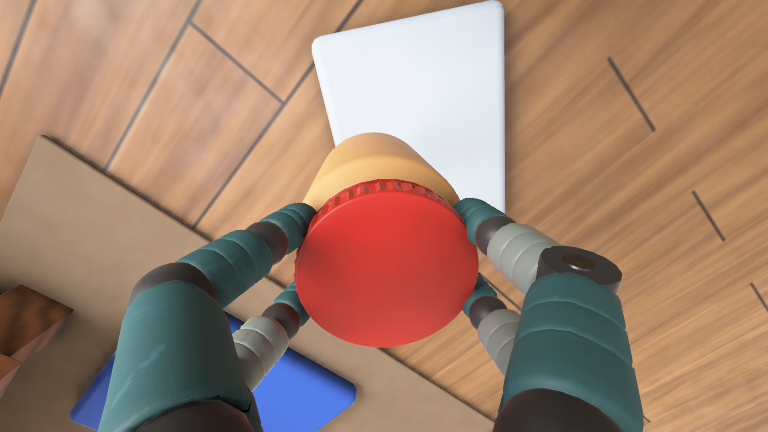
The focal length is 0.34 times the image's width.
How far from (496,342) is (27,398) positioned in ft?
3.014

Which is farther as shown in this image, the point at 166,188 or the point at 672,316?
the point at 672,316

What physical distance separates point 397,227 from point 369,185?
0.78 inches

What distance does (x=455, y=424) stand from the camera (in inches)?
24.83

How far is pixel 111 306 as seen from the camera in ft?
1.529

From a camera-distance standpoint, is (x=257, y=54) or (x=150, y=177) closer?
(x=257, y=54)

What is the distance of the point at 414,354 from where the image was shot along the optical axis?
21.65 inches

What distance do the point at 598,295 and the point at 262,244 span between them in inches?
3.49

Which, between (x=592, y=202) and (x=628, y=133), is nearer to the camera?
(x=628, y=133)

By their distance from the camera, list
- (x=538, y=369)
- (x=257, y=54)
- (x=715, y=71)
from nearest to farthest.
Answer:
(x=538, y=369), (x=257, y=54), (x=715, y=71)

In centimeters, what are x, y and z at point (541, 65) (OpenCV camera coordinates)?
(19.6, -18.7, 35.0)

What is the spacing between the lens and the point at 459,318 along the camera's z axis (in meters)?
0.516

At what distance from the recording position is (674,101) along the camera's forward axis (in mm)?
373

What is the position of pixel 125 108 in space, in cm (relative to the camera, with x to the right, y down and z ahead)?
(-32.6, -13.5, 35.4)

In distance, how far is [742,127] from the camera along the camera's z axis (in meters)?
0.390

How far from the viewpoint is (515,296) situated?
49.9 centimetres

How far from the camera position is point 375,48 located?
312 mm

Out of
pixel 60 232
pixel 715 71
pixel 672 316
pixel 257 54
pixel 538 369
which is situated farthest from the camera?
pixel 672 316

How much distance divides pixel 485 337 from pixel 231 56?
0.396m

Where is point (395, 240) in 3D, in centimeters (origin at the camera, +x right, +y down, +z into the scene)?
(0.4, 0.9, 10.6)

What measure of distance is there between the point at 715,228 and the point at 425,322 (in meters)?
0.617

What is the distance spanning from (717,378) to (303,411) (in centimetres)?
88.3

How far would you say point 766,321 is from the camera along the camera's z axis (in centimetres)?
54.5
